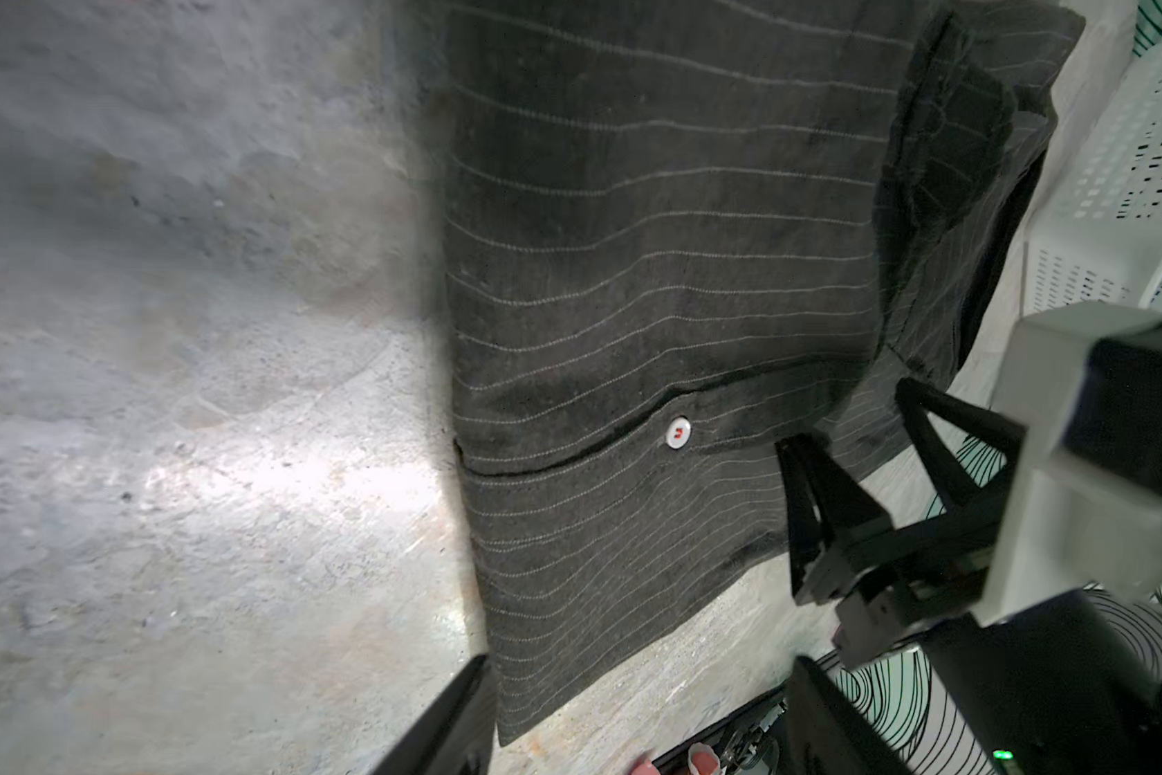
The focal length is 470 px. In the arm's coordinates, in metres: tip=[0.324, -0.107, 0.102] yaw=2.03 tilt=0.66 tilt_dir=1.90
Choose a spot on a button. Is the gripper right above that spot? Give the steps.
Button: at (680, 428)
Going straight down, the gripper lands at: (482, 465)
Gap right in the picture ≈ 0.077 m
Gap up in the picture ≈ -0.012 m (measured parallel to the ground, though from here the point appears above the landing spot)
Picture right, in the arm's axes = (cos(yaw), sin(yaw)) = (cos(2.03), sin(2.03)) = (-0.443, 0.896)
Picture up, in the arm's axes = (-sin(yaw), cos(yaw)) = (-0.896, -0.443)
Move = gap right × picture right + gap up × picture up = 0.077 × (-0.443, 0.896) + (-0.012) × (-0.896, -0.443) = (-0.023, 0.074) m
Goal = tip + move = (0.324, -0.107) + (-0.023, 0.074) = (0.301, -0.033) m
Length of the move = √((-0.023)² + 0.074²) = 0.077 m
Lined up (within 0.02 m)? 0.077 ≥ 0.02, so no
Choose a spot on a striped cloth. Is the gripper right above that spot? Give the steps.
Striped cloth: at (741, 163)
Going straight down, the gripper lands at: (482, 465)
Gap right in the picture ≈ 0.083 m
Gap up in the picture ≈ 0.078 m
Picture right, in the arm's axes = (cos(yaw), sin(yaw)) = (cos(2.03), sin(2.03)) = (-0.443, 0.896)
Picture up, in the arm's axes = (-sin(yaw), cos(yaw)) = (-0.896, -0.443)
Move = gap right × picture right + gap up × picture up = 0.083 × (-0.443, 0.896) + 0.078 × (-0.896, -0.443) = (-0.107, 0.040) m
Goal = tip + move = (0.324, -0.107) + (-0.107, 0.040) = (0.217, -0.067) m
Length of the move = √((-0.107)² + 0.040²) = 0.114 m
Lined up (within 0.02 m)? 0.114 ≥ 0.02, so no
